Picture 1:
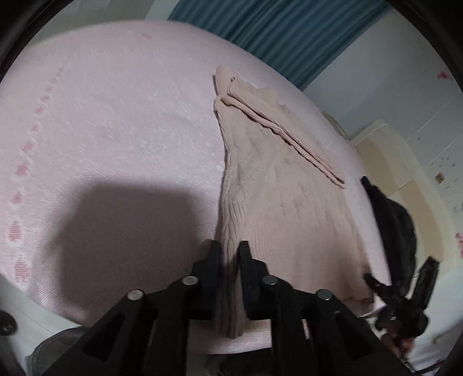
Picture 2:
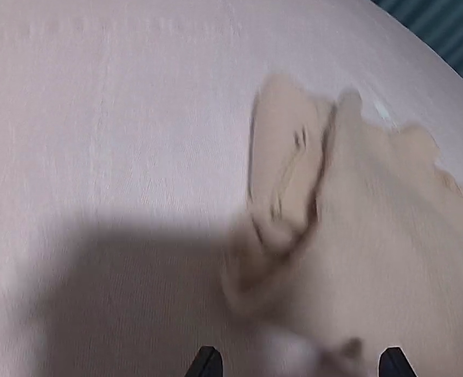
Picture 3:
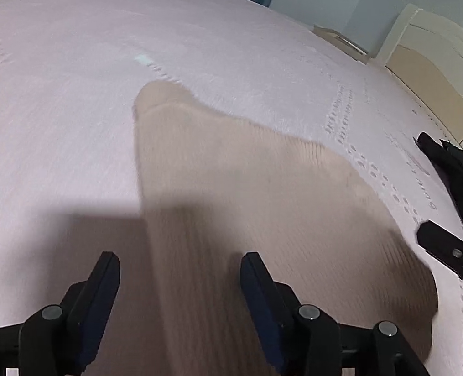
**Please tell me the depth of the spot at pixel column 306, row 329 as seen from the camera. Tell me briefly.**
About 7.5 cm.

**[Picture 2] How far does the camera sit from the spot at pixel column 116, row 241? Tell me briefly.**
About 15.0 cm from the camera.

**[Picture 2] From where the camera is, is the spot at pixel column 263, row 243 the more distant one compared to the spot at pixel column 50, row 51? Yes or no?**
no

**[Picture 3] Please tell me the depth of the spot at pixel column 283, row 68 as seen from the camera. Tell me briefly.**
Roughly 59.3 cm from the viewpoint.

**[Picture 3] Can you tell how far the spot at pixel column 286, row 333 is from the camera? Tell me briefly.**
7.6 cm from the camera.

